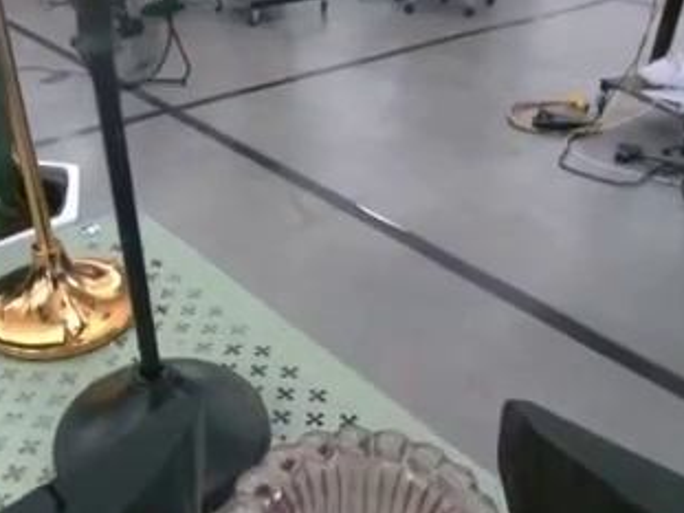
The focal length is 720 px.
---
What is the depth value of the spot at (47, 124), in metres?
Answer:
It's about 2.96 meters away.
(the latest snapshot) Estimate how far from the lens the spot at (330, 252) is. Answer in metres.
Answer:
Its depth is about 2.15 meters.
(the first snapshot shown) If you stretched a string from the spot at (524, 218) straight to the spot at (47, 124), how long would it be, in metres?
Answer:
Roughly 1.95 meters in a straight line.
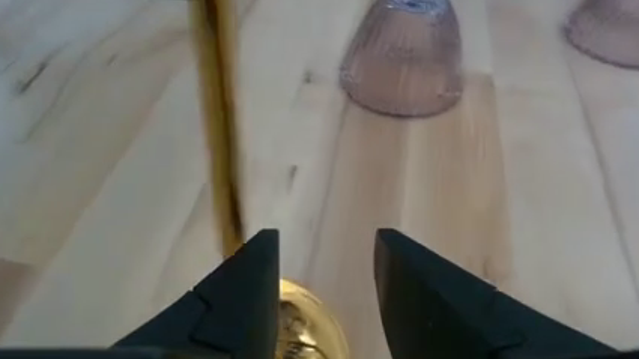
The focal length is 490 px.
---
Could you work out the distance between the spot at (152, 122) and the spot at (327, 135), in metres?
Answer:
That's roughly 0.09 meters.
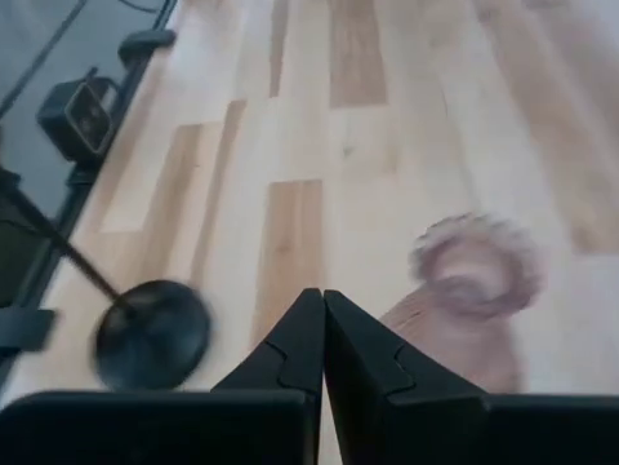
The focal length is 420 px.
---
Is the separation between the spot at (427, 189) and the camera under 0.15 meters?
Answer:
no
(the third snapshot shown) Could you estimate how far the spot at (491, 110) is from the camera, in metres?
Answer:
Around 0.31 meters.
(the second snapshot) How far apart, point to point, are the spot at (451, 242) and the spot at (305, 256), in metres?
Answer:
My estimate is 0.06 meters.
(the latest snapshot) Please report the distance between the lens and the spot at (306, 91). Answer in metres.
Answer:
The depth is 0.36 meters.
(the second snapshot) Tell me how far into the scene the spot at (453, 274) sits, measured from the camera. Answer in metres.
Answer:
Somewhere near 0.08 meters.
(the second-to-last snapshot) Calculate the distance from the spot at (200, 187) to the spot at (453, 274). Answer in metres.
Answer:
About 0.16 meters apart.
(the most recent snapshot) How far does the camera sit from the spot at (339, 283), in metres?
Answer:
The camera is 0.24 meters from the spot at (339, 283).
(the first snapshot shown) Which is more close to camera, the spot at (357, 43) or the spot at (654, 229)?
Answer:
The spot at (654, 229) sits closer.
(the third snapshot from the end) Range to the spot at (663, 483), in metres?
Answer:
The spot at (663, 483) sits about 0.08 meters away.
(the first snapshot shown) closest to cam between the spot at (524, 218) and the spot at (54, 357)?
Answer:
The spot at (54, 357), it seems.
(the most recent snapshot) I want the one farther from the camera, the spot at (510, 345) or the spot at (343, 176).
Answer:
The spot at (343, 176) is farther.
